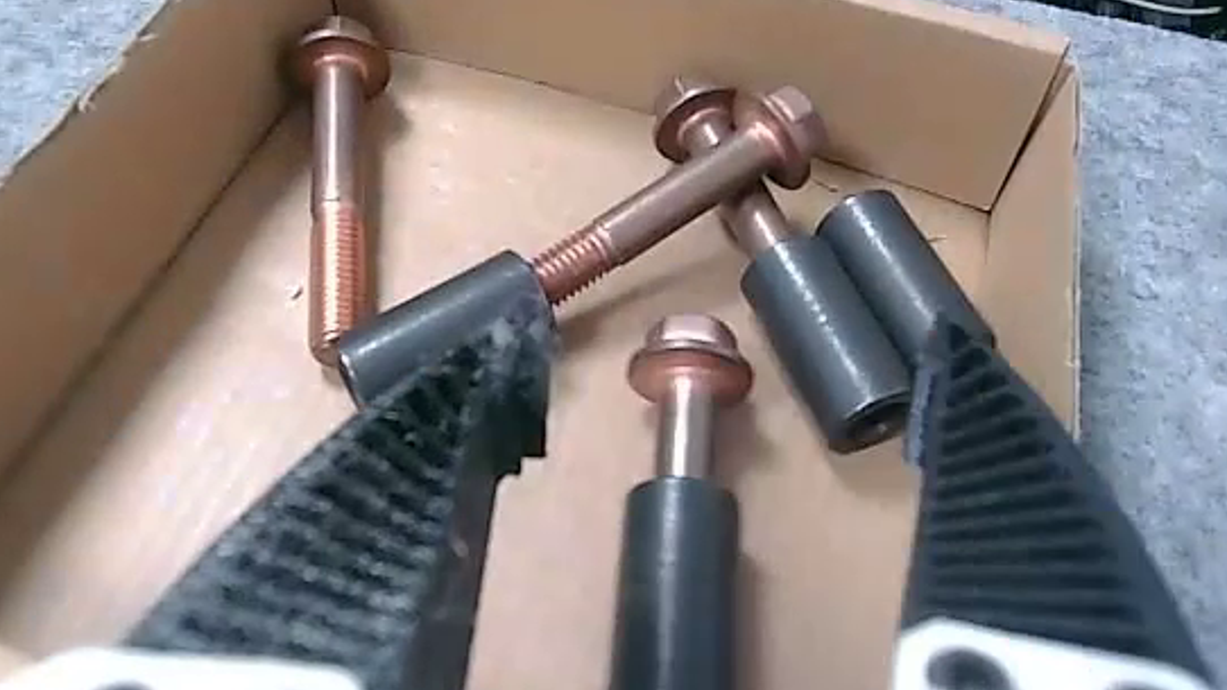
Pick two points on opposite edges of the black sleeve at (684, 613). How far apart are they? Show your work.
Actual size ≈ 1.7 cm
Opposite edges: (617, 608), (735, 618)
Size in pixels = √((735 - 617)² + (618 - 608)²) = 118 px
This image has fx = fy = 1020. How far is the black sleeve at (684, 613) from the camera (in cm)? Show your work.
Distance = focal length · actual size / size in pixels = 1020 · 1.7 / 118 = 14.7 cm
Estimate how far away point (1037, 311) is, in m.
0.166
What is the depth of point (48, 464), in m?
0.167
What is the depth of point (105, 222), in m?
0.172
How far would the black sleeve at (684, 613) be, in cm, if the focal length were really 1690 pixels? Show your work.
Distance = focal length · actual size / size in pixels = 1690 · 1.7 / 118 = 24.3 cm
